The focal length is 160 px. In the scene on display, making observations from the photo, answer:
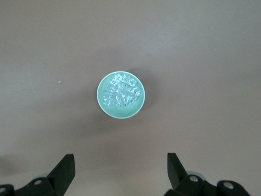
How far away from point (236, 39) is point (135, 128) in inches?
15.40

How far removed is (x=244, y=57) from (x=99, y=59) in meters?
0.42

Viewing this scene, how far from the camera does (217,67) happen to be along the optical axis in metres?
0.46

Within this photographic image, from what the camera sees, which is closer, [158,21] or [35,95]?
[158,21]

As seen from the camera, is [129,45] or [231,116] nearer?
[129,45]

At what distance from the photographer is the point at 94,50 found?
1.516 ft

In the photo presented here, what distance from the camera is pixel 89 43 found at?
0.46 metres

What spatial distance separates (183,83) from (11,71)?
53.1cm

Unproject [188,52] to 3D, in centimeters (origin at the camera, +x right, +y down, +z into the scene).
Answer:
(16.3, -13.3, 45.2)

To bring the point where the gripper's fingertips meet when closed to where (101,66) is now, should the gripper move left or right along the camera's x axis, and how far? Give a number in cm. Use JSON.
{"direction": "left", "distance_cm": 7.8}

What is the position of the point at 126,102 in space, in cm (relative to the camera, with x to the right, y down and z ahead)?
(-1.3, 1.3, 46.5)

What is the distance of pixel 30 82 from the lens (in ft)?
1.61

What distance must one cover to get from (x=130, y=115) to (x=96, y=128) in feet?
0.47

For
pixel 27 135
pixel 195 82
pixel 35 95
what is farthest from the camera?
pixel 27 135

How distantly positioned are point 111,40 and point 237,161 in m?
0.56

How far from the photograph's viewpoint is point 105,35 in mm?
451

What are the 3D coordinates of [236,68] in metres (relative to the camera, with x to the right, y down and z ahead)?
(0.307, -0.089, 0.455)

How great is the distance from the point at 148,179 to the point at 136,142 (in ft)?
0.48

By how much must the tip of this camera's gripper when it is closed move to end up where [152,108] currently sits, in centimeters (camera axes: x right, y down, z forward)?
(7.7, -2.9, 33.0)

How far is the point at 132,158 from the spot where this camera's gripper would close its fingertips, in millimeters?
400

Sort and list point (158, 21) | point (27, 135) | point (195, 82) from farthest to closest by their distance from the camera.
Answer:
point (27, 135)
point (195, 82)
point (158, 21)

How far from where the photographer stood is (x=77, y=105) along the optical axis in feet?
1.65

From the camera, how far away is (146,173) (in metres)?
0.55

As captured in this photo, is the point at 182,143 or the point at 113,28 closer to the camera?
the point at 113,28

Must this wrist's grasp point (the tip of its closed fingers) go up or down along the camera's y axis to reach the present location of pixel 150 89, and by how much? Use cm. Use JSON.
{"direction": "up", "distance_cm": 8.8}

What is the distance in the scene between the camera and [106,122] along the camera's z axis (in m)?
0.51

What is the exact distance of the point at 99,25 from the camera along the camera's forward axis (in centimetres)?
44.5
